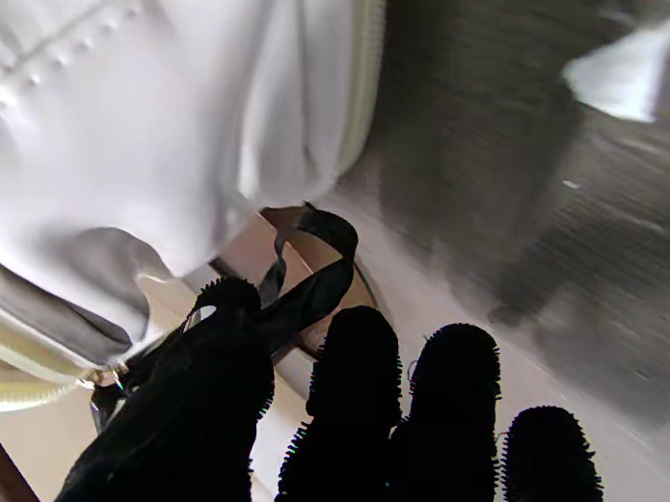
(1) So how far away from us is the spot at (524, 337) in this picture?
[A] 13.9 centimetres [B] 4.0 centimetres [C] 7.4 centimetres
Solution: [A]
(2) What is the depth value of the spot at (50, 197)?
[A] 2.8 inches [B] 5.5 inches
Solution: [A]
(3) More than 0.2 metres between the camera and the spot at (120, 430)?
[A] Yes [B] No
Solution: [B]
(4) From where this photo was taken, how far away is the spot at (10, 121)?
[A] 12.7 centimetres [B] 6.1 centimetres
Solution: [B]
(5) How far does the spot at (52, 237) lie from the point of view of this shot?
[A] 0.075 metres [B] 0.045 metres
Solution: [A]
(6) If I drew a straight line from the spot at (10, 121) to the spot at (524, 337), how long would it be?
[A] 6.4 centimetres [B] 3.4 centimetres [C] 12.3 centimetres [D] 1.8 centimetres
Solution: [C]
